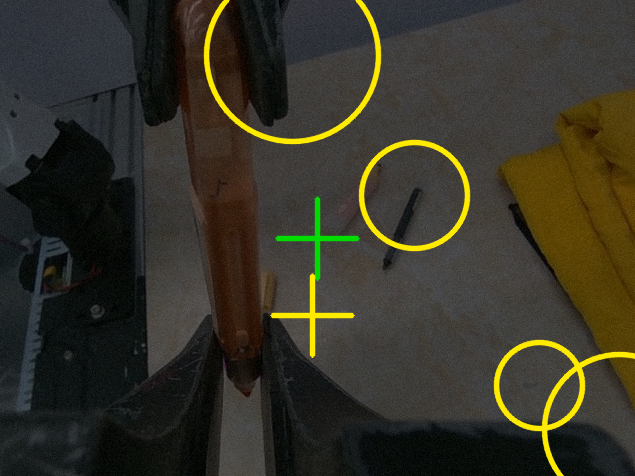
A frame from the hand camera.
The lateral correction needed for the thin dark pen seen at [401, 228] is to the right.
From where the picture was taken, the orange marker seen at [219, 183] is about 9.3 centimeters away.
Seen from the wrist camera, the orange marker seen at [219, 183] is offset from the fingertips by 0.4 centimeters to the left.
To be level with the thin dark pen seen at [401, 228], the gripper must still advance 23.9 centimeters.
